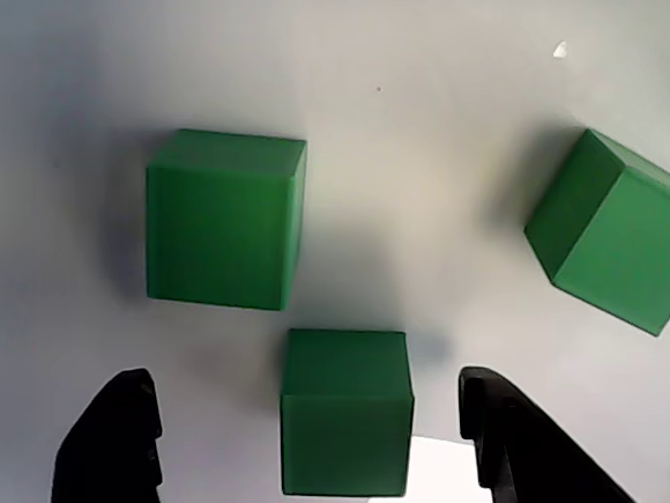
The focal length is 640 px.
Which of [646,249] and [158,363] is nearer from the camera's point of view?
[646,249]

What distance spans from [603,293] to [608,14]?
0.046 metres

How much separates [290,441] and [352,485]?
1.4 cm

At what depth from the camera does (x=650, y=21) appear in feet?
0.295

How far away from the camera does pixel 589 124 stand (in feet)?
0.320

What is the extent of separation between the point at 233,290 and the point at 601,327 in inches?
2.74

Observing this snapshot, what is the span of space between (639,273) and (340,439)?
0.180 ft

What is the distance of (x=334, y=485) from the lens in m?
0.104

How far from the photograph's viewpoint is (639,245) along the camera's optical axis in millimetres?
86

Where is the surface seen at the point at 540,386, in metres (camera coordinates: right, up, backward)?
(0.040, -0.027, -0.118)

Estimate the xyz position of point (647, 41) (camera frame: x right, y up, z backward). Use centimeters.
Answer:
(5.3, 3.6, -9.1)

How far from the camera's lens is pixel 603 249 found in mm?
86

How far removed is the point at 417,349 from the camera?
116 millimetres

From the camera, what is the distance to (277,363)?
0.119 metres

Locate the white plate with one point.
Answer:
(430, 492)

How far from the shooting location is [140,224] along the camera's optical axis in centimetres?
10.9
